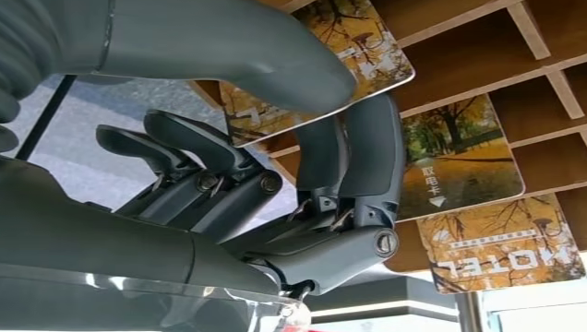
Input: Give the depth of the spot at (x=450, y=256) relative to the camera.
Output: Around 170 mm
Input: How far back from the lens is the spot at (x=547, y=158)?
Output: Around 154 mm
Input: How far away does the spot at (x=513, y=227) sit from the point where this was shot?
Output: Around 162 mm
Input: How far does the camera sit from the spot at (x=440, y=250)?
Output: Around 173 mm
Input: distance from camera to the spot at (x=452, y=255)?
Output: Around 170 mm
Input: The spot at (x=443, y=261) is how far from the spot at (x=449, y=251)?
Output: Around 5 mm
